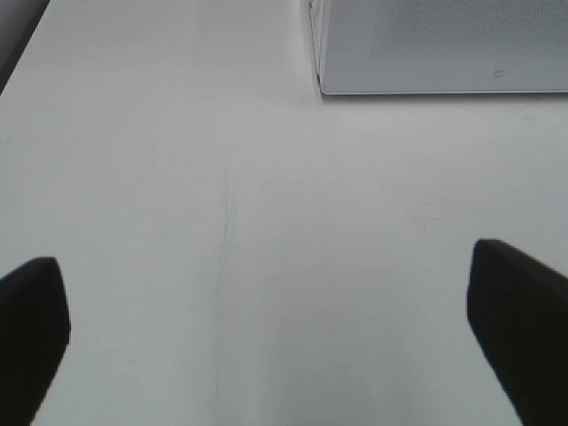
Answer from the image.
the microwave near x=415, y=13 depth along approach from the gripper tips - 14.5 in
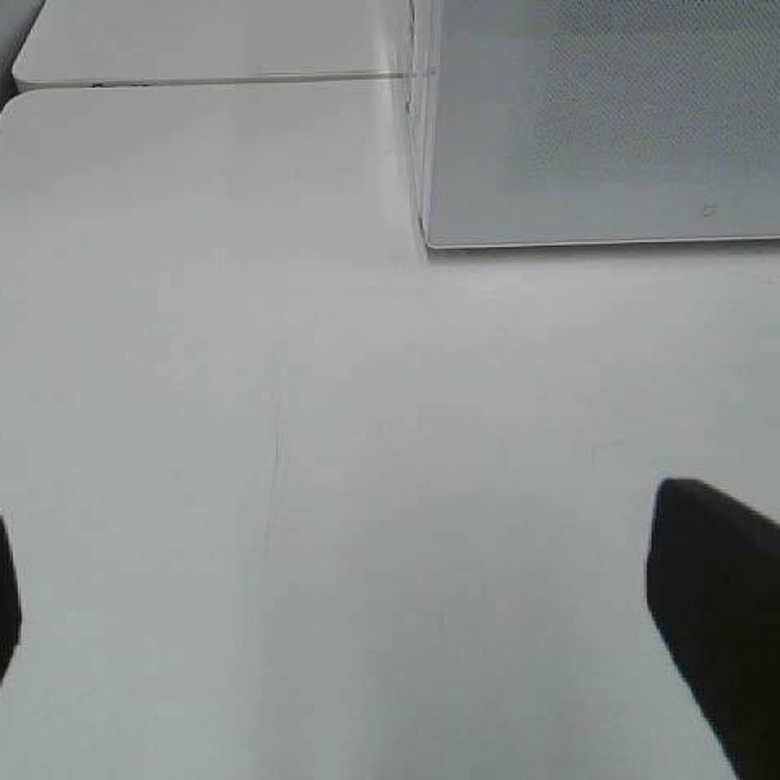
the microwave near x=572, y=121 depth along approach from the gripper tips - 14.4 in
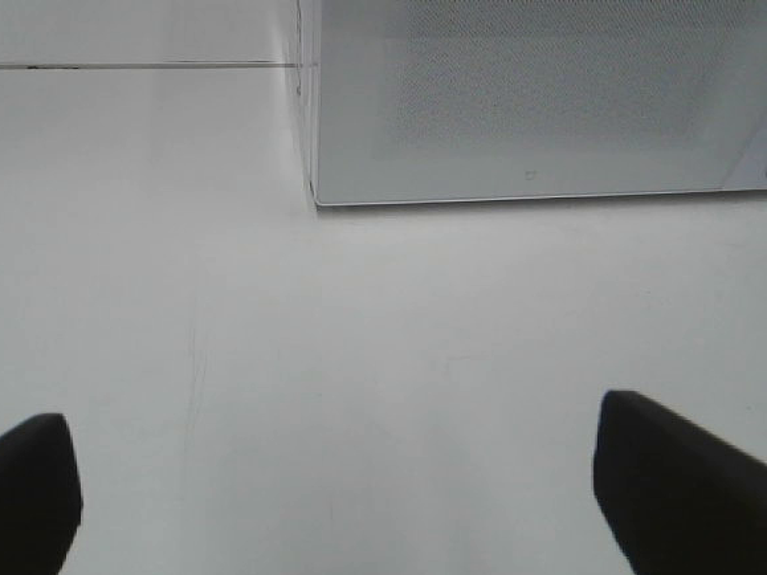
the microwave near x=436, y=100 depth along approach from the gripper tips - 15.0 in
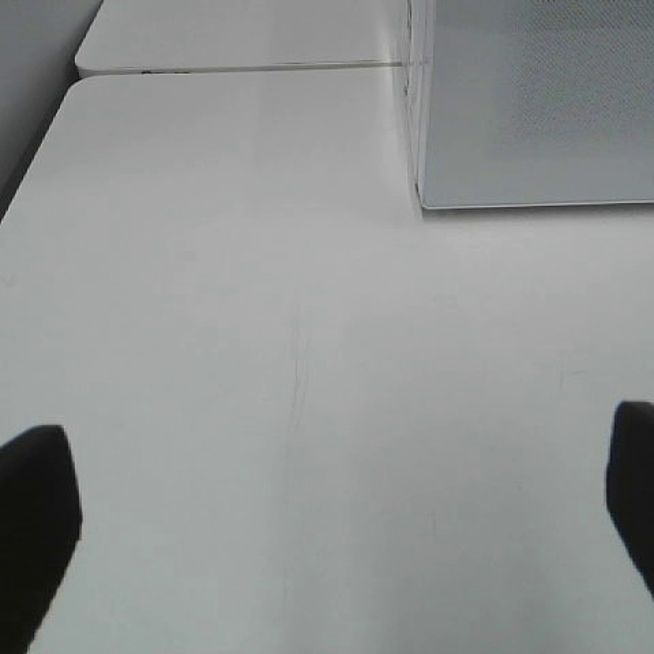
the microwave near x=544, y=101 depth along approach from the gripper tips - 14.4 in
